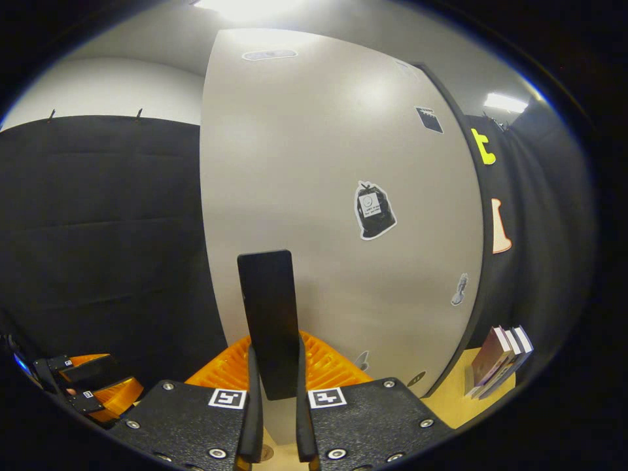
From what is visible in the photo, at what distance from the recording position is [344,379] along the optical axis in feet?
0.254

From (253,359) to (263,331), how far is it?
20mm

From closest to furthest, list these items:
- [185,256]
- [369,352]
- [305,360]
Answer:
[305,360] → [369,352] → [185,256]

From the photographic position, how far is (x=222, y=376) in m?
0.072

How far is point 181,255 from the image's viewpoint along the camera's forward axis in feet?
1.686

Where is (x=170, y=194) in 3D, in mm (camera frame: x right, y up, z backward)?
(-396, 136, -476)

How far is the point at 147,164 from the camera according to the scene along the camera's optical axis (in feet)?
1.338

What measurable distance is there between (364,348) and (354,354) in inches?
0.43

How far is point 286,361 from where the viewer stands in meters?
0.107

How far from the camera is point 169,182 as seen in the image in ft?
1.544

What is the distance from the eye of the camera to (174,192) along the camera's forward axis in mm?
487

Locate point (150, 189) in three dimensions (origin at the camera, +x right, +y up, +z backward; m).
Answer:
(-0.430, 0.148, -0.423)

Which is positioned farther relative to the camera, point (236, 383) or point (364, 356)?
point (364, 356)

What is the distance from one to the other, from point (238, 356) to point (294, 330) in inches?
1.48

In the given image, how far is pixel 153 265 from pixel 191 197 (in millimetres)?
258

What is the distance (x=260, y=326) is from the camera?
0.103 meters

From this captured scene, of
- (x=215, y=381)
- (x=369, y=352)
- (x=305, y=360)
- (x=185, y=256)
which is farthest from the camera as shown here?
(x=185, y=256)

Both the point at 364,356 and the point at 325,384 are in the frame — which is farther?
the point at 364,356

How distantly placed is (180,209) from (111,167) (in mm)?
259

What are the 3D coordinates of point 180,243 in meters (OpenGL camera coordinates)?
(-0.379, -0.025, -0.513)

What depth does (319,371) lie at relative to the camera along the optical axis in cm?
8.6

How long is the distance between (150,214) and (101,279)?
0.806ft

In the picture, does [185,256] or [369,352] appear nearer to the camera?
[369,352]
